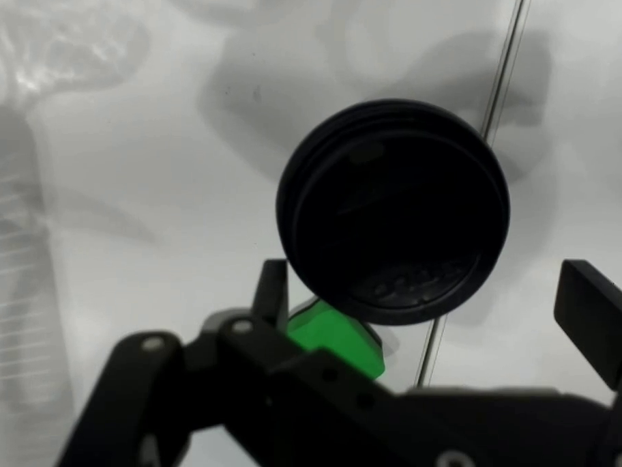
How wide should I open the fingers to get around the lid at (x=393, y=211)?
About 76 mm.
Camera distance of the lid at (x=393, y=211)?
About 160 mm.
